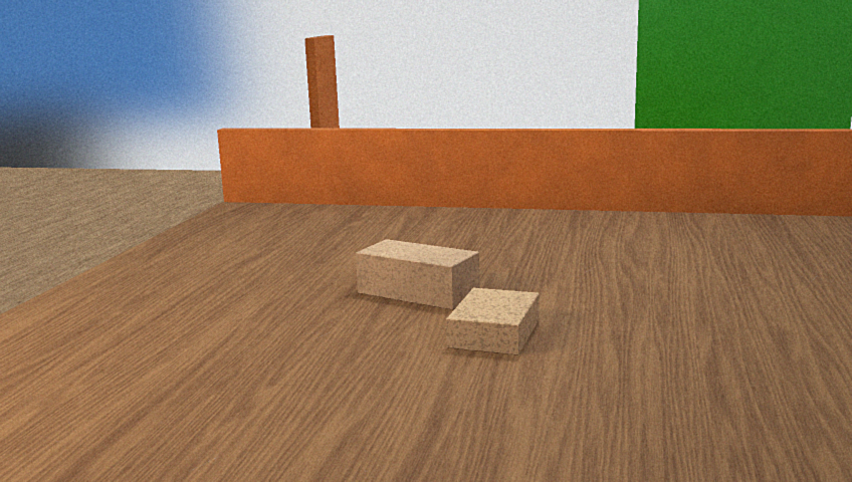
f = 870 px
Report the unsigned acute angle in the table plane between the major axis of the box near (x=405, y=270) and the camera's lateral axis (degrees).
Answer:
~31 deg
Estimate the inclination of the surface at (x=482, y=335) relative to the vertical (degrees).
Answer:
~0 deg
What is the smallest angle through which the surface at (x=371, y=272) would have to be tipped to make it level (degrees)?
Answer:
~90 deg
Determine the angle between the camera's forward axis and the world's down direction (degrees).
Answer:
~74 deg
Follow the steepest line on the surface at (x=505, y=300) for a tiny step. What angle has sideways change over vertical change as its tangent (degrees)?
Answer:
~90 deg
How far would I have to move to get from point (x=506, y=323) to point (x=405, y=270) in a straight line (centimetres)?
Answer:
~16.7 cm
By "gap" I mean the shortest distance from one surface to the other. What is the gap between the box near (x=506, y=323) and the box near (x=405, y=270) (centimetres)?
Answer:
~2.4 cm
